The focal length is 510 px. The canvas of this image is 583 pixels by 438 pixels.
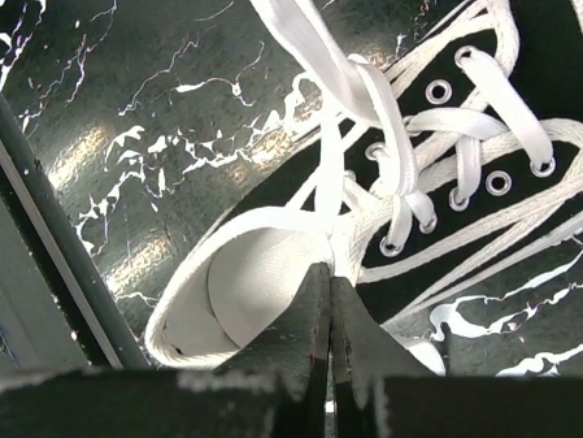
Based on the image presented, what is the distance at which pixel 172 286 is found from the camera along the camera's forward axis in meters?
0.194

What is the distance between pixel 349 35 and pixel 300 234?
0.336ft

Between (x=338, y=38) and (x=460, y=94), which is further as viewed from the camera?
(x=338, y=38)

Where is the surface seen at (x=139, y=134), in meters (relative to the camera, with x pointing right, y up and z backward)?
(-0.087, 0.049, -0.303)

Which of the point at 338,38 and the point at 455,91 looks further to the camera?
the point at 338,38

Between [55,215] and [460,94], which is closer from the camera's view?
[460,94]

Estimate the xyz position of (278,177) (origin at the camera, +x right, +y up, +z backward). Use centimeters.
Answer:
(-0.4, 1.5, -18.7)

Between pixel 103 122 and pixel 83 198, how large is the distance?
5.0cm

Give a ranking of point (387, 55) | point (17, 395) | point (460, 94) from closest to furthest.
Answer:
point (17, 395) → point (460, 94) → point (387, 55)

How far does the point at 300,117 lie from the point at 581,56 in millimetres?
130

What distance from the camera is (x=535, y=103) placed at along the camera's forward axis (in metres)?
0.165

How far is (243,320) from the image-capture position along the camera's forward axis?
23.6 centimetres

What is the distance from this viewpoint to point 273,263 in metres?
0.213

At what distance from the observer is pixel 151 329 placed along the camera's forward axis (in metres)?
0.195

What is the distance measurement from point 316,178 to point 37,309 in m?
0.271

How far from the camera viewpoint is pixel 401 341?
24.1 cm

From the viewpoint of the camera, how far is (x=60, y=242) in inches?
13.68

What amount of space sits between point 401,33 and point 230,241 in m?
0.123

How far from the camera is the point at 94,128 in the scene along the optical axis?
0.319 meters

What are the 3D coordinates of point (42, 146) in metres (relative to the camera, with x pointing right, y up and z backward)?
(-0.160, 0.047, -0.341)

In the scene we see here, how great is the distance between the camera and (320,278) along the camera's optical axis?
0.134m

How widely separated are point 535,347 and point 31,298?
318 mm

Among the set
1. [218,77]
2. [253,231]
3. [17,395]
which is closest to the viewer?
[17,395]
